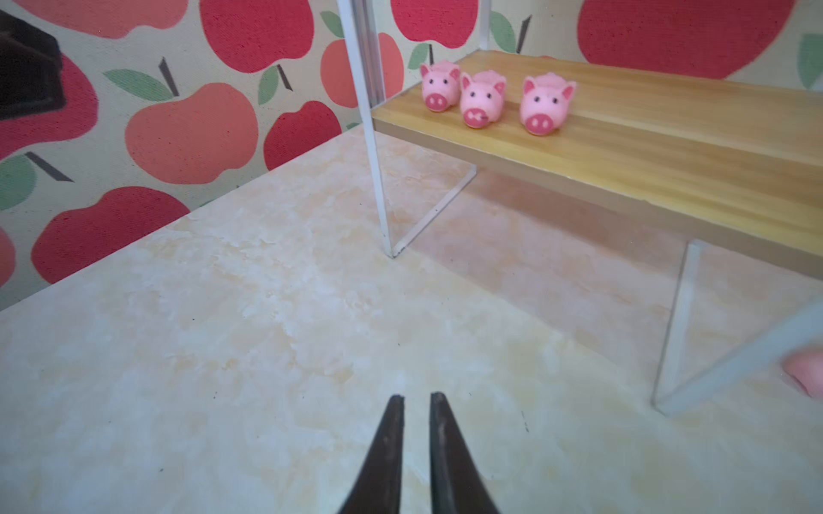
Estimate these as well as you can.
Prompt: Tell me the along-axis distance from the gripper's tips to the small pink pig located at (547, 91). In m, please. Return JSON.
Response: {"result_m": 0.148}

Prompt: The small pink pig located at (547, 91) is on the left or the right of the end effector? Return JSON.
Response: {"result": "right"}

